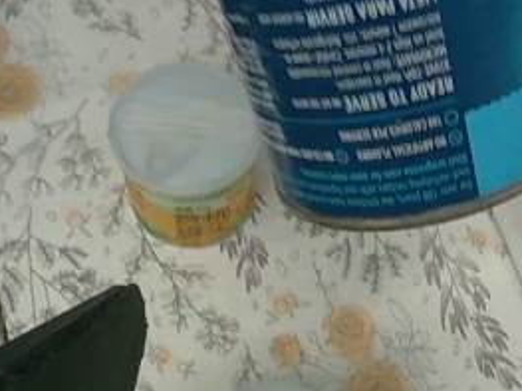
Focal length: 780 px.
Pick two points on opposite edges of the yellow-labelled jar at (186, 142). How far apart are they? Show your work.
Physical size ≈ 10.1 cm
Endpoints: (160, 66), (220, 238)
Size in pixels = √((220 − 160)² + (238 − 66)²) = 182 px
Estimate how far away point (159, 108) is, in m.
0.392
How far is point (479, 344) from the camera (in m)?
0.459
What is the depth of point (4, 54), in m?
0.484
